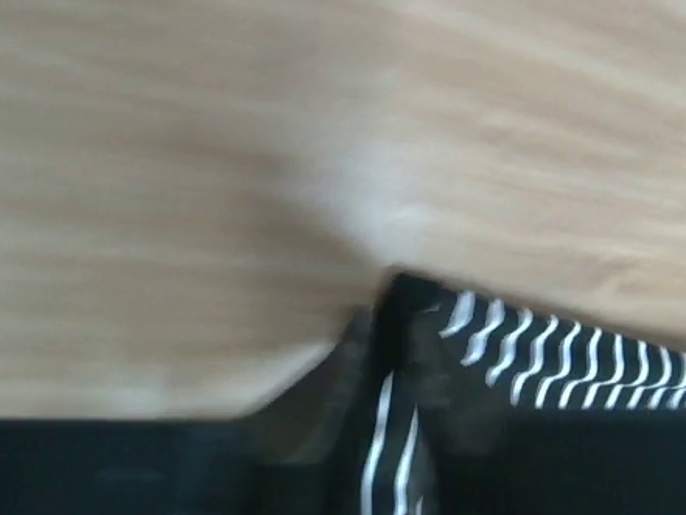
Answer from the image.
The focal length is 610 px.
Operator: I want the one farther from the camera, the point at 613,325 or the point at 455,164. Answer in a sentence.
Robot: As for the point at 613,325 and the point at 455,164, the farther away is the point at 613,325.
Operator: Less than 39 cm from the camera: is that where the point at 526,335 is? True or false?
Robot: true
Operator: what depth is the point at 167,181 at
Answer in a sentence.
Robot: From the lens, the point at 167,181 is about 12.7 cm away.
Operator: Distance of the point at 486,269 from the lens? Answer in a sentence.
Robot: The distance between the camera and the point at 486,269 comes out to 16.0 cm.
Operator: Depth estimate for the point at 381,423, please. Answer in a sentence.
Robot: The distance between the camera and the point at 381,423 comes out to 16.1 cm.
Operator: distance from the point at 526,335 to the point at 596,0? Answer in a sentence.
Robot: The straight-line distance between the point at 526,335 and the point at 596,0 is 8.9 cm.
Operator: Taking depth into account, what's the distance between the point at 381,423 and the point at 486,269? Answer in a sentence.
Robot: The actual distance between the point at 381,423 and the point at 486,269 is close to 4.9 cm.
